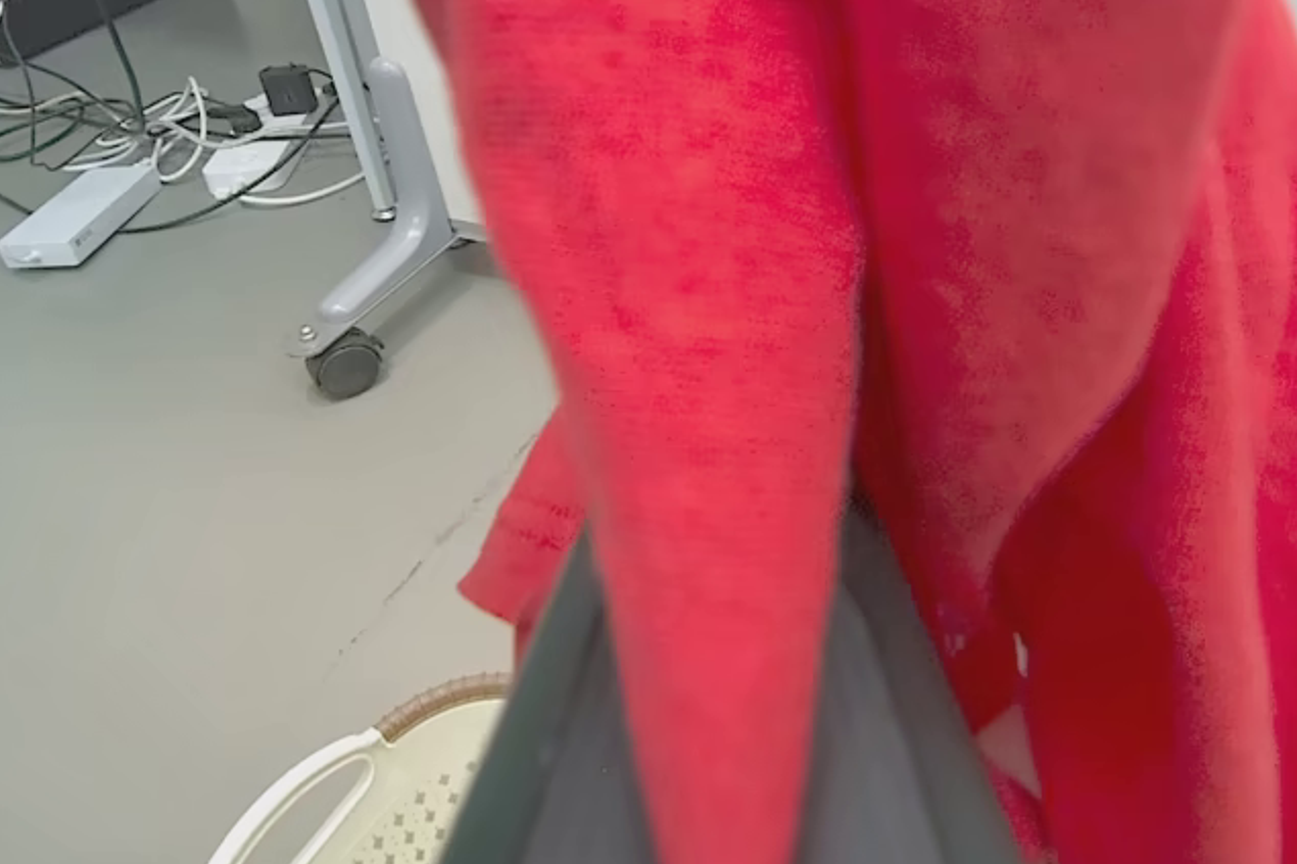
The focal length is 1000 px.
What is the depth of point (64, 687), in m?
0.66
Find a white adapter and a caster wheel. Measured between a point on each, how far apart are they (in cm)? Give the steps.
White adapter: pixel (54, 242), depth: about 110.1 cm
Caster wheel: pixel (352, 360), depth: about 85.9 cm
Gap in the image plane: about 44.8 cm
Depth gap = 110.1 - 85.9 = 24.2 cm
Total distance = sqrt(gap in the image plane^2 + depth gap^2) = sqrt(44.8^2 + 24.2^2) = 50.9 cm
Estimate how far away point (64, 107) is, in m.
1.45
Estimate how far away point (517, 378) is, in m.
0.87
